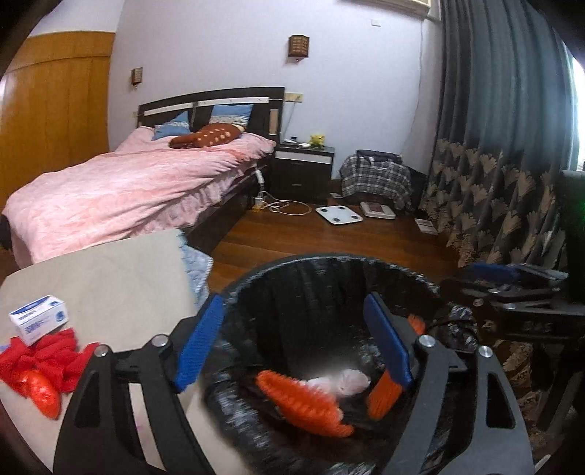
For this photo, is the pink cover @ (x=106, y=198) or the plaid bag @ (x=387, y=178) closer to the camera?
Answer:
The nearer one is the pink cover.
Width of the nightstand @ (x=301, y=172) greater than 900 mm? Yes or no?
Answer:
No
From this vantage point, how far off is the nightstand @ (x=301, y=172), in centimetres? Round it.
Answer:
180 cm, roughly.
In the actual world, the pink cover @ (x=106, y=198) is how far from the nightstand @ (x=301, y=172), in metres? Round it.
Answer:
About 1.48 m apart.
